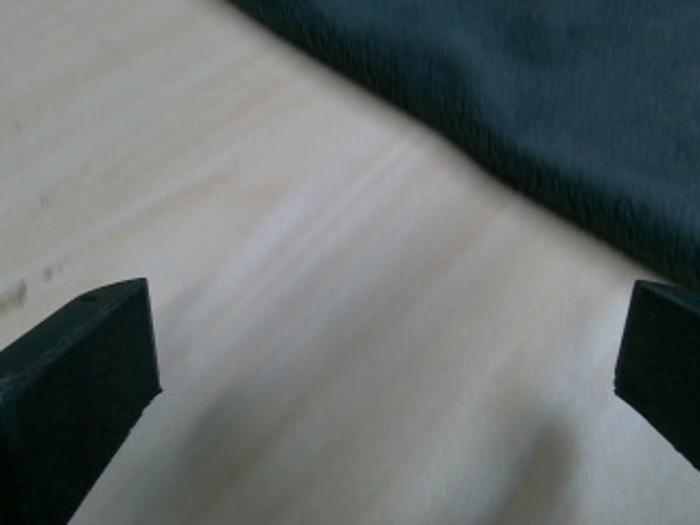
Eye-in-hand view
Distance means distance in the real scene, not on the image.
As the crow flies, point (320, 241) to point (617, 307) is 8 centimetres.
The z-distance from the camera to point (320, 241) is 13 centimetres.
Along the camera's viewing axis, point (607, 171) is 13 centimetres out.
